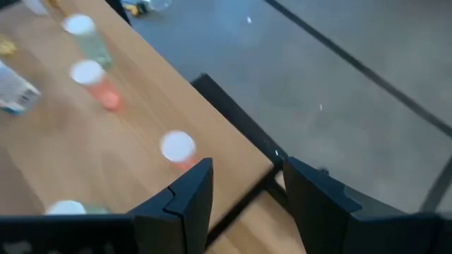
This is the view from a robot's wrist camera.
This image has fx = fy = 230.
When handing tools across in bottom-to-top image order, which of the white cap @ [178, 147] or the pink bottle @ [88, 75] passes over last? -> The pink bottle.
From the camera's angle, does the white cap @ [178, 147] head right if it's pushed at the pink bottle @ [88, 75]? -> No.
Shove the white cap @ [178, 147] away from the pink bottle @ [88, 75]: does it go right or left in this picture? -> Right.
